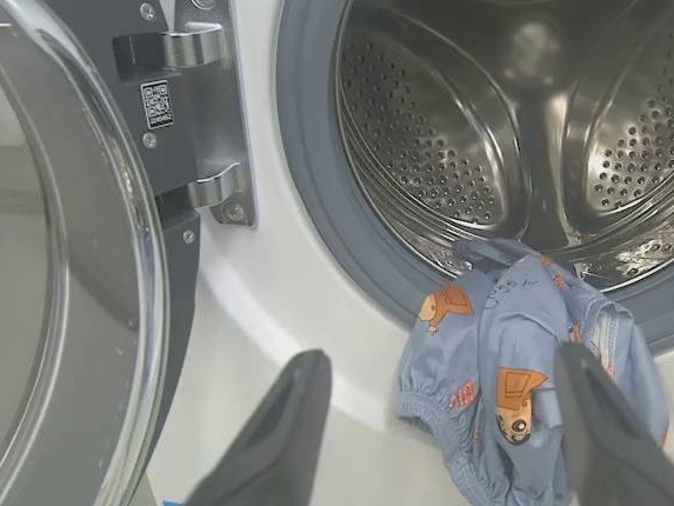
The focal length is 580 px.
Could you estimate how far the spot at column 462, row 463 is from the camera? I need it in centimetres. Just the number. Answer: 38.1
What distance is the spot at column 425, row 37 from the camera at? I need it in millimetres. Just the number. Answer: 634
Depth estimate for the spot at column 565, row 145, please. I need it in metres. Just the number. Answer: 0.638
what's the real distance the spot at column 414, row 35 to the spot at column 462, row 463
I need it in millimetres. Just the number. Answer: 455
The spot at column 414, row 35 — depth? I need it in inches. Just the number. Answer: 25.0
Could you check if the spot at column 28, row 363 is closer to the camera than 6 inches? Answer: No.
